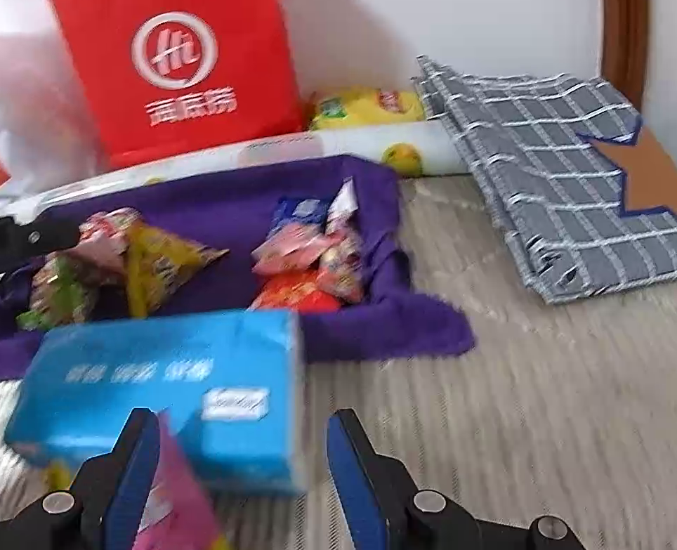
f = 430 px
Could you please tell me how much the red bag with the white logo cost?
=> I'm sorry, but the photo can't show what the red bag cost.
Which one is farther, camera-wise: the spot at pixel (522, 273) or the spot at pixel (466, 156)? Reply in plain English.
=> The spot at pixel (466, 156) is the more distant one.
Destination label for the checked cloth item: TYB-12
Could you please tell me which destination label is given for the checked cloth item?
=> It is TYB-12.
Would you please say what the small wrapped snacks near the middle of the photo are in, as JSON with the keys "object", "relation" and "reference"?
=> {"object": "small wrapped snacks", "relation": "in", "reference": "purple fabric holder"}
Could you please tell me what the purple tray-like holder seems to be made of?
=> It seems to be made of soft fabric.
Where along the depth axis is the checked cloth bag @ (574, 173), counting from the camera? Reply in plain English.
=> Roughly 36.3 cm from the viewpoint.
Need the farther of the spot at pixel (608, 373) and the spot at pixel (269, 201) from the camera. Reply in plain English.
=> The farther one is the spot at pixel (269, 201).
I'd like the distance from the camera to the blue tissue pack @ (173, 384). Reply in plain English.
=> That's 18.2 cm.
